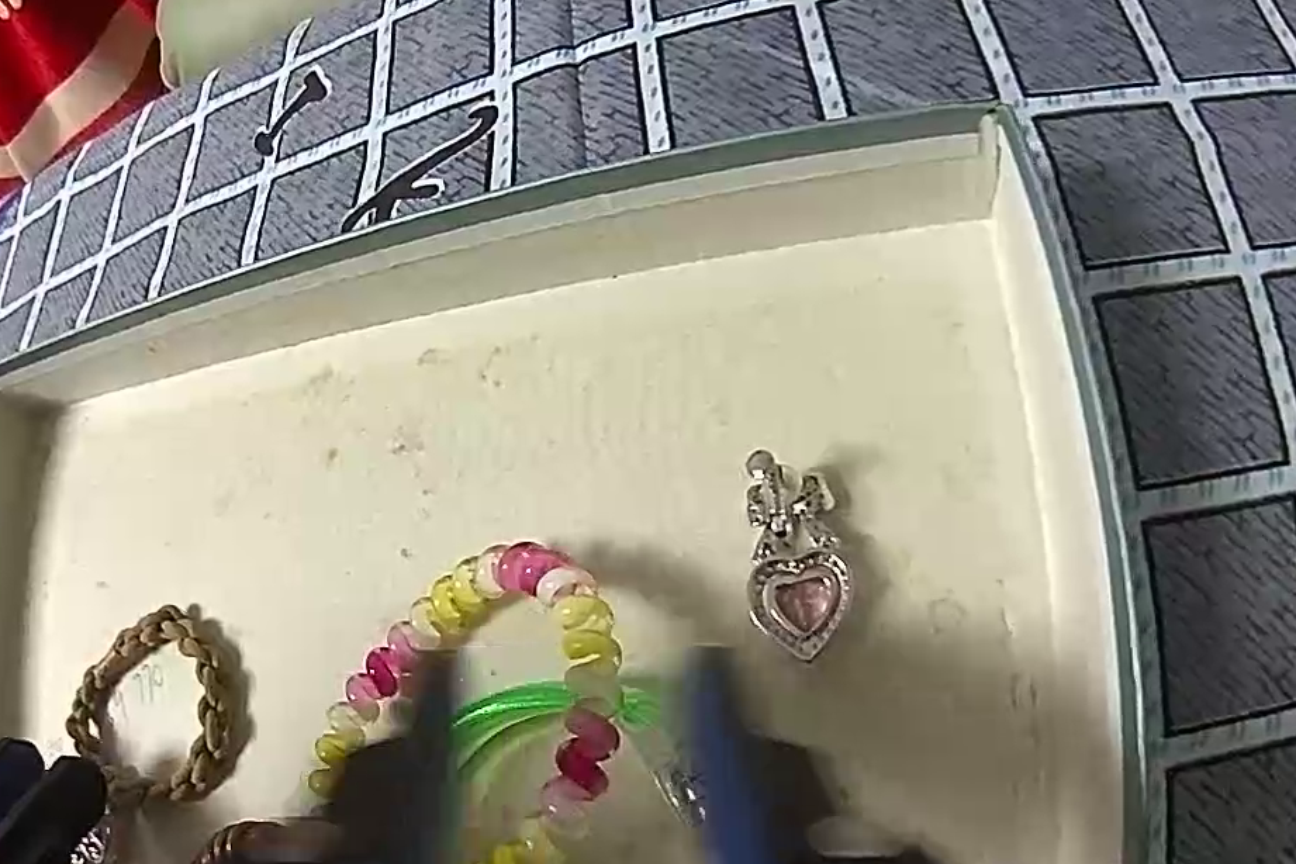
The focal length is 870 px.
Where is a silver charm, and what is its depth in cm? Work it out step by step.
Position in the image: (799, 581)
Edges: (798, 477), (800, 660)
Size in the image = sqrt((800 - 798)**2 + (660 - 477)**2) = 183 px
Real size ~ 3.1 cm
Depth = focal length * real size / size in the image = 870 * 3.1 / 183 = 14.7 cm
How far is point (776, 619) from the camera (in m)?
0.143
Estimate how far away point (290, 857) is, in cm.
7.9
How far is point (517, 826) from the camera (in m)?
0.152
